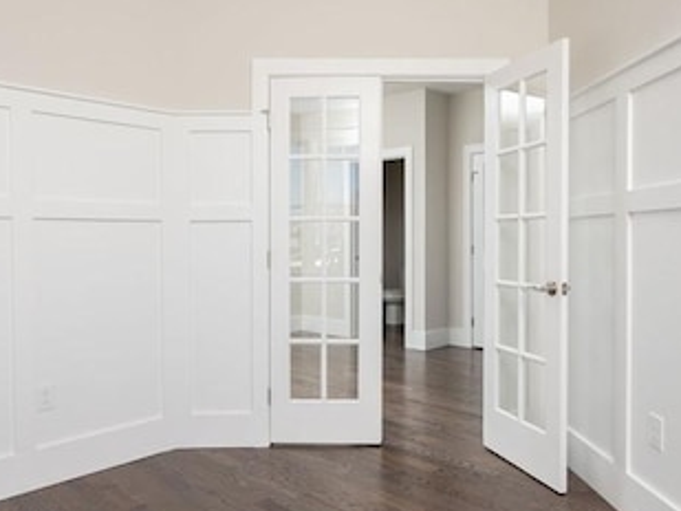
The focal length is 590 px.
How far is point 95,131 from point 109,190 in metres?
0.29

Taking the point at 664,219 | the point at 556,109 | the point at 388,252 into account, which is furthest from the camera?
the point at 388,252

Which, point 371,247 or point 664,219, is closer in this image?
point 664,219

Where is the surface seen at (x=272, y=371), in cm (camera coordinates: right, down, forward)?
(-37, 62, 318)

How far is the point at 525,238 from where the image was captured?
9.72ft

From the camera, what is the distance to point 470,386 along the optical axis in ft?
15.0

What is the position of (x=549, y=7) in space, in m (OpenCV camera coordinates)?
(1.11, -1.33, 3.20)

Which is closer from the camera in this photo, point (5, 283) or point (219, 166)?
point (5, 283)

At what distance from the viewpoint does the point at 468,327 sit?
6.25 meters

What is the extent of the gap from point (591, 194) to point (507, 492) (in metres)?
1.36

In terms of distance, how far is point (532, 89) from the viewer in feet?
9.58

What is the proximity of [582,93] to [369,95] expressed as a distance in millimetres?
1045

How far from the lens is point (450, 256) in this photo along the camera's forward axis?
640 centimetres

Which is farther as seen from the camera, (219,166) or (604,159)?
(219,166)

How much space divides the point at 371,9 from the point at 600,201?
156 centimetres

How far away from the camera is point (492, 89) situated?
3152mm

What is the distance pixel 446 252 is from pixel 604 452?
388 cm

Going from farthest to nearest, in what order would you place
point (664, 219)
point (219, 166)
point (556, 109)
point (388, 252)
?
1. point (388, 252)
2. point (219, 166)
3. point (556, 109)
4. point (664, 219)

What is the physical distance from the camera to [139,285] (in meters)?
2.98

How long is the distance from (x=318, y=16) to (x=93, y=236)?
5.43 ft

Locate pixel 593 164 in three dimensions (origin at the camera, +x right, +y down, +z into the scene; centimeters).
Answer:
(113, -41, 272)

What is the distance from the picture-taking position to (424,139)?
6117 millimetres

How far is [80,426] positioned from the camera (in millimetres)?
2777
